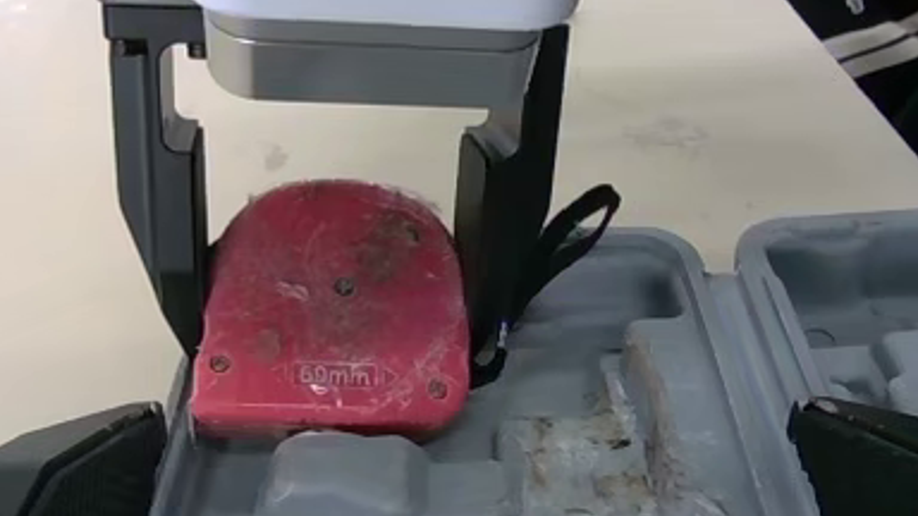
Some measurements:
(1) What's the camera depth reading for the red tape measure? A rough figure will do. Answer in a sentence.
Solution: The depth is 20 centimetres.
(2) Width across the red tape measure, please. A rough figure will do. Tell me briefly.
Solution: Around 6 centimetres, I'd say.
